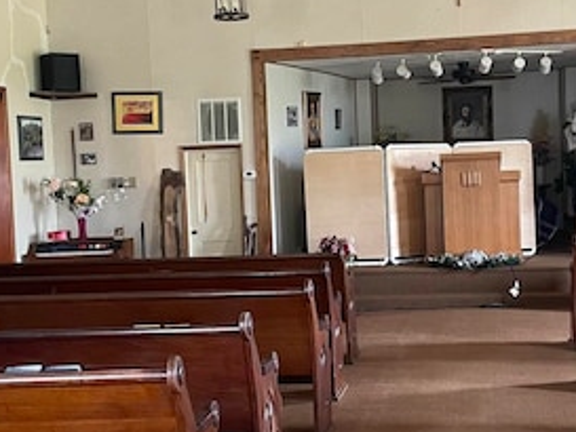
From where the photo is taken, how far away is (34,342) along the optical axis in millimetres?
3324

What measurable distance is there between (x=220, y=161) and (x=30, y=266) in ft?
10.8

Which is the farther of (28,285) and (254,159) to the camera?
(254,159)

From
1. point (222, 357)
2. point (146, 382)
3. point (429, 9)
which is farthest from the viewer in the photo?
point (429, 9)

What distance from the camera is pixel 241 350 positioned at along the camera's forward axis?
3343mm

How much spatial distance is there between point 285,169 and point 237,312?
5.77 meters

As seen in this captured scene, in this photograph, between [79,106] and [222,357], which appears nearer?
[222,357]

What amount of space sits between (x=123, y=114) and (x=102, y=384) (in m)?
6.78

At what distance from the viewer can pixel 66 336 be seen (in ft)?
10.7

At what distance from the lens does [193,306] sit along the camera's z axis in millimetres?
4282

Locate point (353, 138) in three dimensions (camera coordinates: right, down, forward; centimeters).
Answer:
(95, -112, 1272)

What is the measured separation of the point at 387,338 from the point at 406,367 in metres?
1.00

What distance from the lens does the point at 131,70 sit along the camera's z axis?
9.12 m

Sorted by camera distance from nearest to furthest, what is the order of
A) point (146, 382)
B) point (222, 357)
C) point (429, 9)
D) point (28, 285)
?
point (146, 382) < point (222, 357) < point (28, 285) < point (429, 9)

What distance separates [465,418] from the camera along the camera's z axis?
15.3ft

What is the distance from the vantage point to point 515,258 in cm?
857

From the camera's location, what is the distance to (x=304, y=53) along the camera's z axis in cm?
881

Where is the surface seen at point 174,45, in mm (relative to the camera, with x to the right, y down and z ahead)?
(-1138, -1722, 9026)

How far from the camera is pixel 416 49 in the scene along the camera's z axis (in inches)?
337

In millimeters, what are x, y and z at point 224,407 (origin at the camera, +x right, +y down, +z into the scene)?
(-237, 730, 3403)

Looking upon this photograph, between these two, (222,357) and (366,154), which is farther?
(366,154)

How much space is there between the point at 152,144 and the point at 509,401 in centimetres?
524

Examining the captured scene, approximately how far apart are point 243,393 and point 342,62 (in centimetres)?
686
